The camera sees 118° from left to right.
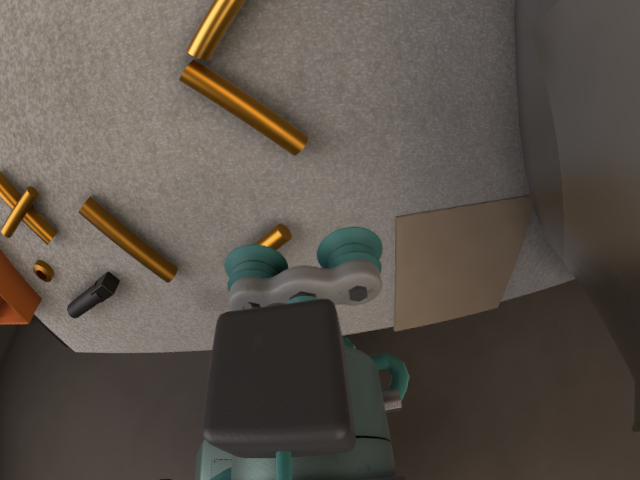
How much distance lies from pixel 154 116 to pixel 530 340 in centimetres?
143.3

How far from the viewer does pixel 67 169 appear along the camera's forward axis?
23.9cm

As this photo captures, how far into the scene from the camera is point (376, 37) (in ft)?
0.64

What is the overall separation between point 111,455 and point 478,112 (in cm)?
166.2

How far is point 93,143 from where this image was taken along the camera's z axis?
228mm

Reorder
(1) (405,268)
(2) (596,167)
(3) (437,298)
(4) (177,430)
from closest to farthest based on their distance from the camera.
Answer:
(2) (596,167) < (1) (405,268) < (3) (437,298) < (4) (177,430)

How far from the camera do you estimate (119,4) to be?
15.4 centimetres

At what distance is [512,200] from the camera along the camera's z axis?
30.0 centimetres

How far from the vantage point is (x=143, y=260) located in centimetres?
29.8

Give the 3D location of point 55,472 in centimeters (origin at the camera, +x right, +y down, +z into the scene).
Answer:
(-130.0, 114.3, 81.0)

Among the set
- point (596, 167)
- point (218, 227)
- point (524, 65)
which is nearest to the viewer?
point (596, 167)

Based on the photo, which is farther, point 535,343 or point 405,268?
point 535,343

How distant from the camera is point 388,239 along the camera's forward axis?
330 mm

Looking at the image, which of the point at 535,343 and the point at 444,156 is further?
the point at 535,343

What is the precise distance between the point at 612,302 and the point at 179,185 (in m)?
0.41

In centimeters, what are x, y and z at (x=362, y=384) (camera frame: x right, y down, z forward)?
(1.3, 4.3, 8.6)

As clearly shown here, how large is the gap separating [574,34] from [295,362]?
0.24 metres

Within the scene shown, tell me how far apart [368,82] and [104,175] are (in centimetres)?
25.9

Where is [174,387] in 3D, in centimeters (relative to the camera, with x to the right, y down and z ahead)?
(-65.6, 66.5, 118.7)

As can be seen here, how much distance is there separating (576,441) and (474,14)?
1.34 metres

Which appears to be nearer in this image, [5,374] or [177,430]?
[177,430]

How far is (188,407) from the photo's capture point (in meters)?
1.11

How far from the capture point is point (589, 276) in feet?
0.72
